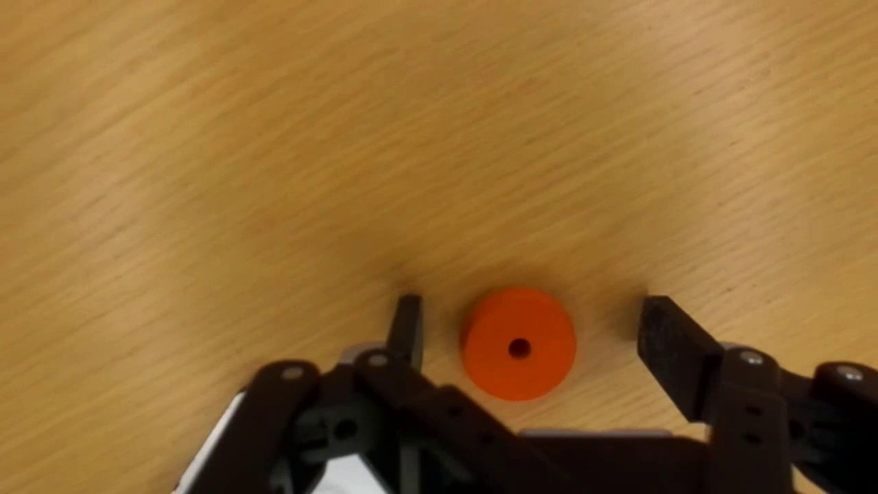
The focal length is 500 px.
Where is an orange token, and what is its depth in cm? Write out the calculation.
Location: (519, 337)
Edges: (461, 344), (575, 344)
Span in the image = 575 − 461 = 114 px
Actual span ≈ 3.6 cm
Depth = focal length × actual span ÷ span in the image = 500 × 3.6 ÷ 114 = 15.8 cm
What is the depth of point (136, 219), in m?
0.147
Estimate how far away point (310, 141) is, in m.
0.145
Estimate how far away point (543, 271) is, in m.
0.160
